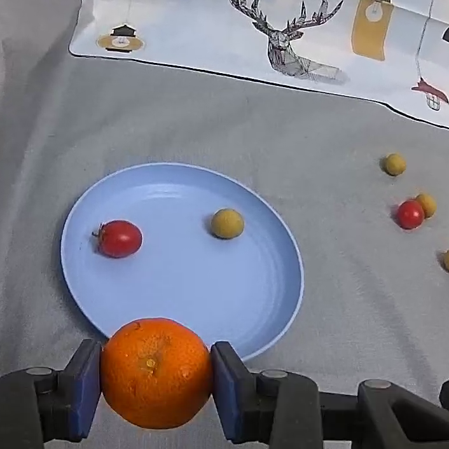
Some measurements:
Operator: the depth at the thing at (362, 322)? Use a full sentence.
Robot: The thing at (362, 322) has a depth from the camera of 389 millimeters.
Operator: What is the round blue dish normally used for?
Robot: Holding or serving food
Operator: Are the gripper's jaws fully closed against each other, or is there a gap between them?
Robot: There is a gap between the jaws, so they are not fully closed.
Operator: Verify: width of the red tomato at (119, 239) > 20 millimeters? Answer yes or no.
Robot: yes
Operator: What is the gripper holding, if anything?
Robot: The gripper is holding an orange citrus fruit between its jaws.
